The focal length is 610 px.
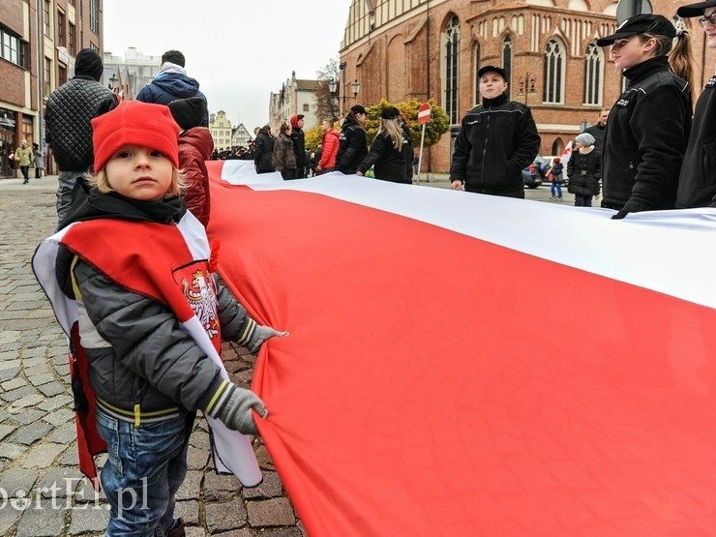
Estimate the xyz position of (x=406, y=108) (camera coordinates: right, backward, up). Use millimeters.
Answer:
(2977, -37246, 9755)

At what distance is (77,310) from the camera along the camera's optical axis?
1782mm

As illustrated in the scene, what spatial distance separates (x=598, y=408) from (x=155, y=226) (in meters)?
1.29

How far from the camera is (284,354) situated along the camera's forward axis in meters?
2.00

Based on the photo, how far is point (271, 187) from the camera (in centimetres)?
655

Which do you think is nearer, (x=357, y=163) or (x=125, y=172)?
(x=125, y=172)

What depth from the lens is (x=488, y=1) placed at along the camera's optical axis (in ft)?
121

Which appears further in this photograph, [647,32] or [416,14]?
[416,14]

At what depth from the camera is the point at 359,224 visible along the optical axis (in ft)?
11.7

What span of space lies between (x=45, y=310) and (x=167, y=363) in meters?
4.29

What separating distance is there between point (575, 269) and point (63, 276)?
1.80 m

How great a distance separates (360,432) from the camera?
1.55 m

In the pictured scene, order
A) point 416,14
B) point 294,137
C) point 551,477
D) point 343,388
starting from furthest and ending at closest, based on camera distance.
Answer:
point 416,14
point 294,137
point 343,388
point 551,477

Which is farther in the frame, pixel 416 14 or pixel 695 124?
pixel 416 14

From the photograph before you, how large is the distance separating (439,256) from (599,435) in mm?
1347

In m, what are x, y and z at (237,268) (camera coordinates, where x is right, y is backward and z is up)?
(-0.62, -3.13, 0.00)

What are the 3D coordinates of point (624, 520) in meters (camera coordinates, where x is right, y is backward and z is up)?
(0.51, -1.18, -0.48)

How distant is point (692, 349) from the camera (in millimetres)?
1676

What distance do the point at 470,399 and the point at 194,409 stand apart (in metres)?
0.76

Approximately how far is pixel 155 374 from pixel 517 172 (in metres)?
4.05

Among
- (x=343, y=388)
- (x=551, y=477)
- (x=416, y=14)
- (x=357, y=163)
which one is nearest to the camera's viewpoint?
(x=551, y=477)

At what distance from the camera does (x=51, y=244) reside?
1695 millimetres

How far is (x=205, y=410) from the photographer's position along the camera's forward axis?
5.28 feet
